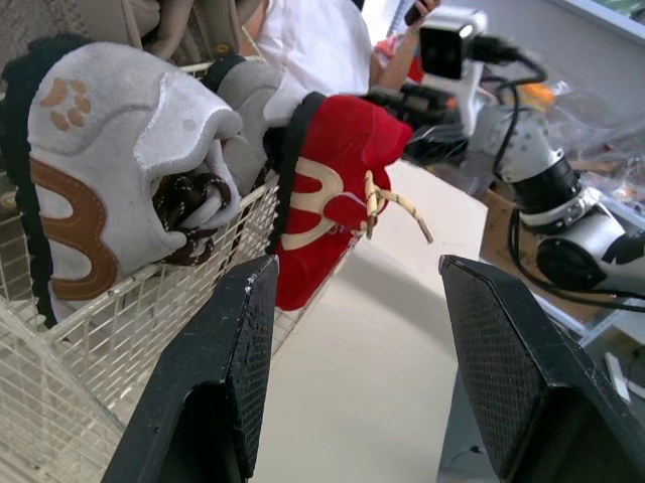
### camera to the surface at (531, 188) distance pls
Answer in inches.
It's about 14.8 inches away.

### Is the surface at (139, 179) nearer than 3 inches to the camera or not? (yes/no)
No.

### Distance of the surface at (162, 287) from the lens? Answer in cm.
Depth: 19.7 centimeters.

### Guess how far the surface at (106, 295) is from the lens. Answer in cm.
It's 14.7 centimeters away.

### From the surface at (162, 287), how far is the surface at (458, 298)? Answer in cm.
15.4 centimeters or so.

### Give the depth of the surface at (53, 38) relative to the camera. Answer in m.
The depth is 0.139 meters.

